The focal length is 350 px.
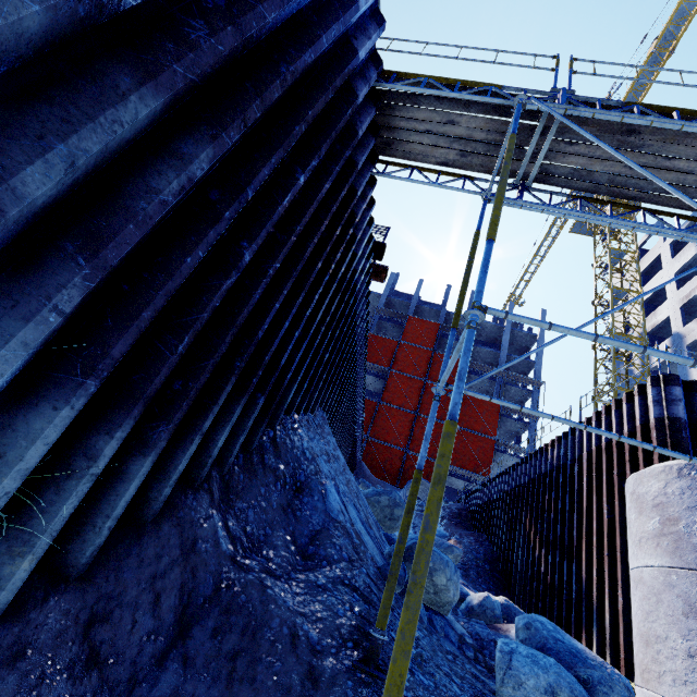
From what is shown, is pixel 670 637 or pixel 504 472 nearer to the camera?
pixel 670 637

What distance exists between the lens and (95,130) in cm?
174

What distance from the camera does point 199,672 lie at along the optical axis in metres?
2.48

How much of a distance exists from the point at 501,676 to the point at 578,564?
833cm

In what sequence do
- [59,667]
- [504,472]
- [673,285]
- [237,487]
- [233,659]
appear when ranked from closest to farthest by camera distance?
[59,667] → [233,659] → [237,487] → [504,472] → [673,285]

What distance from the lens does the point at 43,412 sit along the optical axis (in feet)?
6.35

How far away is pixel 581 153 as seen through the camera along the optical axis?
18.6 ft

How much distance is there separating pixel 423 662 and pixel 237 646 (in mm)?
1932

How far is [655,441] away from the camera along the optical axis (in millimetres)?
8320

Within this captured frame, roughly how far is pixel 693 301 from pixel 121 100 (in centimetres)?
4012

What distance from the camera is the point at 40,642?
6.79 feet

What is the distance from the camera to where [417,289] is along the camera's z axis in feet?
154

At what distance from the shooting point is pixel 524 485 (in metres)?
15.3

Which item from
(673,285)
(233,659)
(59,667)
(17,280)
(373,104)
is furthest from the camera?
(673,285)

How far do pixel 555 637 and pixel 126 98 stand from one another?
22.5 ft

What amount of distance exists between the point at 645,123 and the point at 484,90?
88.2 inches

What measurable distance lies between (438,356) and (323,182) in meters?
36.0

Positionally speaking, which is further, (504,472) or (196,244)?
(504,472)

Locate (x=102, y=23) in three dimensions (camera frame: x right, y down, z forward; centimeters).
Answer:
(-124, -165, 176)

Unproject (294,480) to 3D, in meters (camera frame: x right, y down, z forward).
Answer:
(-0.81, 1.98, 5.21)

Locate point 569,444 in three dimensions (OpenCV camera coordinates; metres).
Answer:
(7.79, 3.41, 12.31)

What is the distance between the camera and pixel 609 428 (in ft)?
34.1

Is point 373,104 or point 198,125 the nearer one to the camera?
point 198,125
